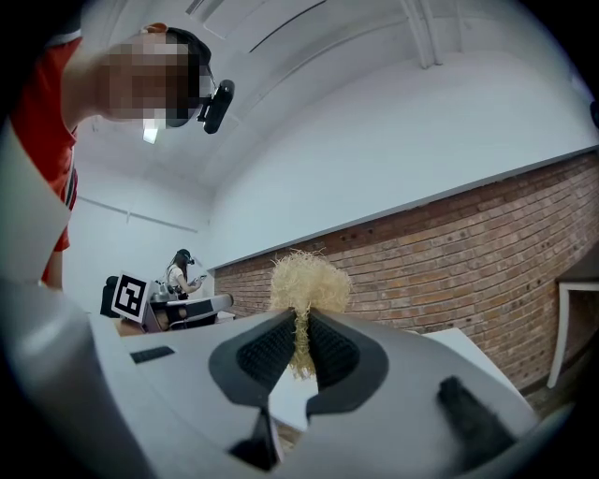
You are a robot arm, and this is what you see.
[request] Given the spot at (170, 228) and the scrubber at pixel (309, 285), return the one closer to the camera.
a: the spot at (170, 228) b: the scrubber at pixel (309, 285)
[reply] b: the scrubber at pixel (309, 285)
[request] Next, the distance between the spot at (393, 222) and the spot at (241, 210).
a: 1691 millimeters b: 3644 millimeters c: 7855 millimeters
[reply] a: 1691 millimeters
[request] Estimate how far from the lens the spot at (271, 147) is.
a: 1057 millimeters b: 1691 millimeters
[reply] b: 1691 millimeters
